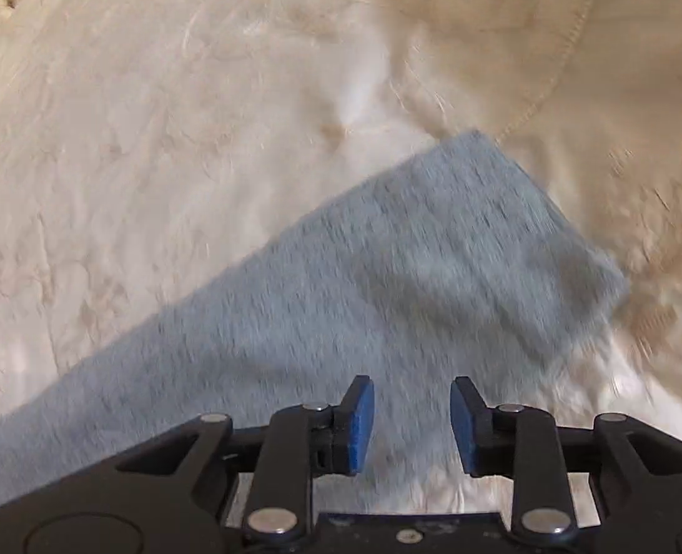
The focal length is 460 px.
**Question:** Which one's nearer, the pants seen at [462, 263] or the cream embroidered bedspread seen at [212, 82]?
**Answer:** pants

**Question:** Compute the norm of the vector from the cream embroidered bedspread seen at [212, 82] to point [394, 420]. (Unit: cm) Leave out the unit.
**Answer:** 35.1

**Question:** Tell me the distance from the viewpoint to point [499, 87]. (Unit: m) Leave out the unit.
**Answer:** 0.290

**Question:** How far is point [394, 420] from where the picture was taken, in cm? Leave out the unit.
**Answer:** 20.8

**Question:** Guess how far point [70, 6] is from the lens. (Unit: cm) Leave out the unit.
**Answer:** 90.3

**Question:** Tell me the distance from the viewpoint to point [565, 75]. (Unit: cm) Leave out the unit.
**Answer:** 26.1

